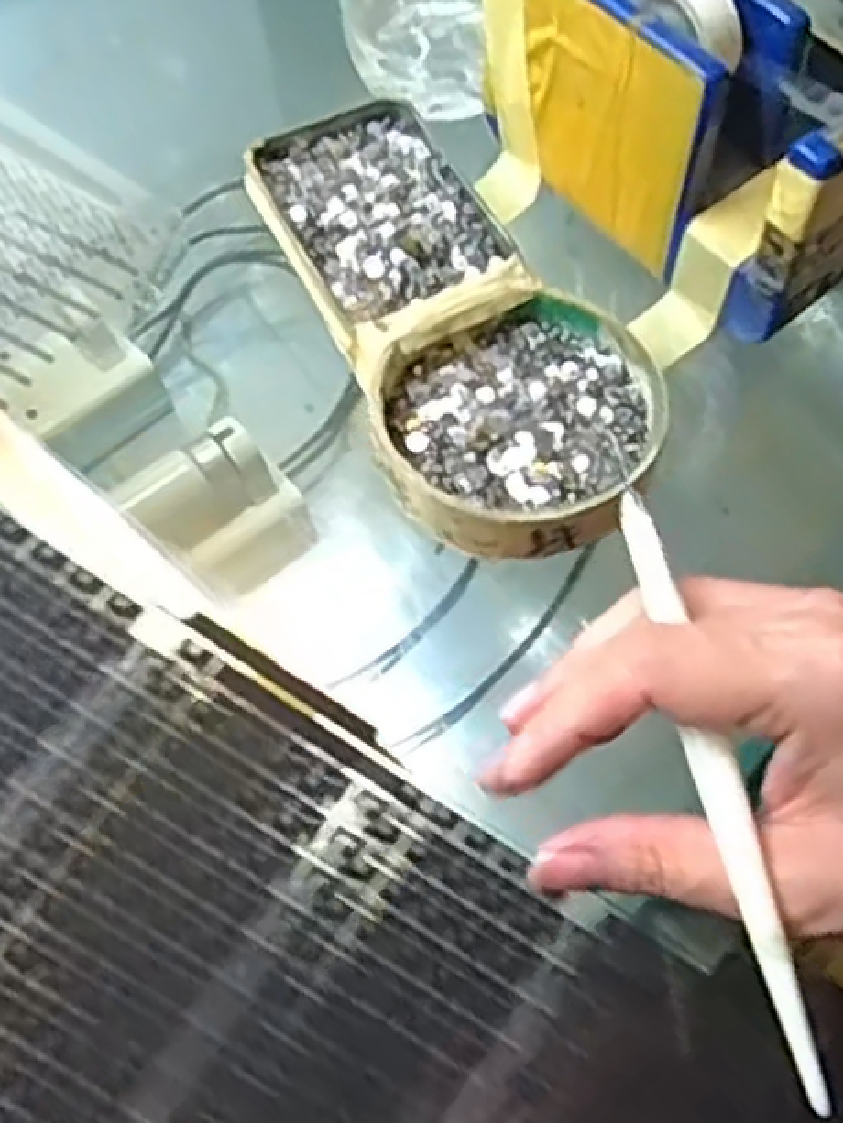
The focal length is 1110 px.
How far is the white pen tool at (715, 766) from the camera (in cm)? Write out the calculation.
Edge pixels: (624, 493), (829, 1116)
Actual span across the view ≈ 14.5 cm
Span in pixels = √((829 − 624)² + (1116 − 493)²) = 656 px
Depth = focal length × actual span / span in pixels = 1110 × 14.5 / 656 = 24.5 cm
